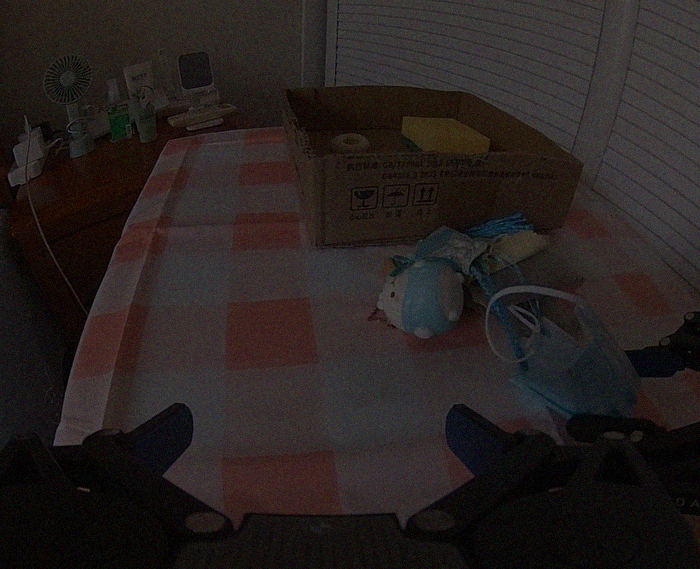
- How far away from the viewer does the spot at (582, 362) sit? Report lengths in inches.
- About 7.0 inches.
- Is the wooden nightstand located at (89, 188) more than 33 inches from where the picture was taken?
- No.
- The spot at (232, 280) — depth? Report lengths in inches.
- About 10.5 inches.
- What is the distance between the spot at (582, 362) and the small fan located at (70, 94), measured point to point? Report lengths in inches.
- About 32.8 inches.
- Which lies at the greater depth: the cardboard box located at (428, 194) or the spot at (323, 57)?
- The spot at (323, 57).
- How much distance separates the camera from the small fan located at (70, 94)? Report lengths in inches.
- About 20.8 inches.
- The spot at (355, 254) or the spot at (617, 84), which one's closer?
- The spot at (355, 254).
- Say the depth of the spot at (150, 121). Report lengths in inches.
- About 23.6 inches.
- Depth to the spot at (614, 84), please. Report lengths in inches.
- About 15.5 inches.
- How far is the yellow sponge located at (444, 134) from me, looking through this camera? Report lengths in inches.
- About 14.9 inches.
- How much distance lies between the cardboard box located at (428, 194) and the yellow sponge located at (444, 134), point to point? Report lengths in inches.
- About 5.2 inches.
